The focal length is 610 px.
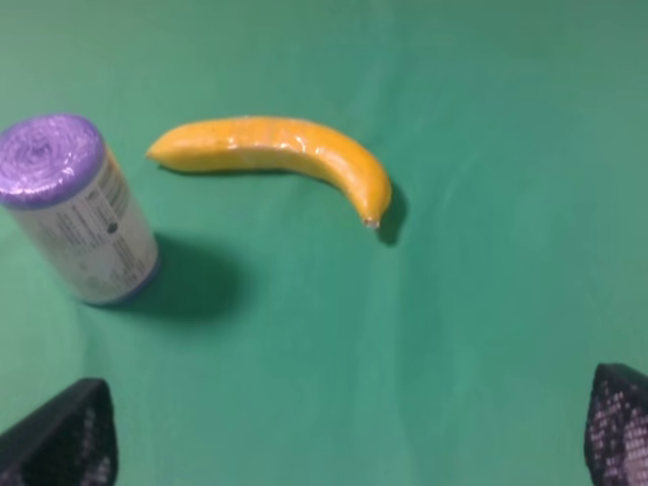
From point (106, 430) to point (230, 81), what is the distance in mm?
430

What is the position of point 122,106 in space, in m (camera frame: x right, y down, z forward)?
(-0.163, -0.115, 0.502)

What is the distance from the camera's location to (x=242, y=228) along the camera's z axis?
1.403 feet

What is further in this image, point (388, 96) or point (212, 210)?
point (388, 96)

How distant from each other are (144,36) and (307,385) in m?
0.362

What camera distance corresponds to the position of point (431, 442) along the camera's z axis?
340 mm

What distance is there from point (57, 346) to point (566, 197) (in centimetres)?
35.4

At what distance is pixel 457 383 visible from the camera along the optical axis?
0.359 metres

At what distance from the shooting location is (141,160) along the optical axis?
0.468 meters

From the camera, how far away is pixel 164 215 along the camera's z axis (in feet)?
1.433

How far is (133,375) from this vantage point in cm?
37.0

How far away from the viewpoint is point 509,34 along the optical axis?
0.532 m

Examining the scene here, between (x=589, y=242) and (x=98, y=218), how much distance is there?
0.311 m

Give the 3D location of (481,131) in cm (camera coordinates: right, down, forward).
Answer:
(12.3, -8.9, 47.1)

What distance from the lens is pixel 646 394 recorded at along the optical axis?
10.3 cm

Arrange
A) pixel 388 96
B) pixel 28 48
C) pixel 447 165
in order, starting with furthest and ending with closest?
pixel 28 48 → pixel 388 96 → pixel 447 165

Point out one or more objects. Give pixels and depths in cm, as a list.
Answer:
- can (76, 210): 32.3 cm

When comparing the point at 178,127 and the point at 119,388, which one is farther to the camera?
the point at 178,127
